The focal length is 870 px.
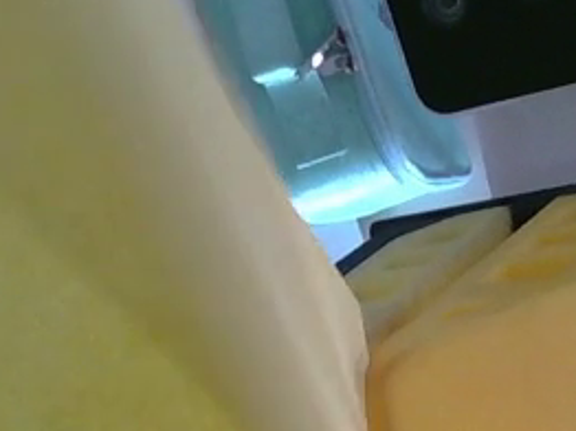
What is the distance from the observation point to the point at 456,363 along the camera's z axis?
0.09m

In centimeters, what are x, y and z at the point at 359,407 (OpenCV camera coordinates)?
(0.8, 2.1, 9.1)

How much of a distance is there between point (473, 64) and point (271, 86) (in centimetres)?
36.8

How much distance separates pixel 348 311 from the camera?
9.7cm

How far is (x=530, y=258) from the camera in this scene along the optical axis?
0.355 feet

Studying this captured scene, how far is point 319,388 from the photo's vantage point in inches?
3.50

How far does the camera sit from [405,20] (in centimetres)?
16.9

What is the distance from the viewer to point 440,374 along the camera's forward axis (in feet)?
0.29

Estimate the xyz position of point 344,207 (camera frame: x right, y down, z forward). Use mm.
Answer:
(37, -4, 559)

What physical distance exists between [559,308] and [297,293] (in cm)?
2.8

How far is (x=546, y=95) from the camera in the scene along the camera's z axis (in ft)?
0.56

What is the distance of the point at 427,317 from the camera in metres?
0.10

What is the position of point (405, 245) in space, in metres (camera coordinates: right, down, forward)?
(0.020, 0.005, 0.147)

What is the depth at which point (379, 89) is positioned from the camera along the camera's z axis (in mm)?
514
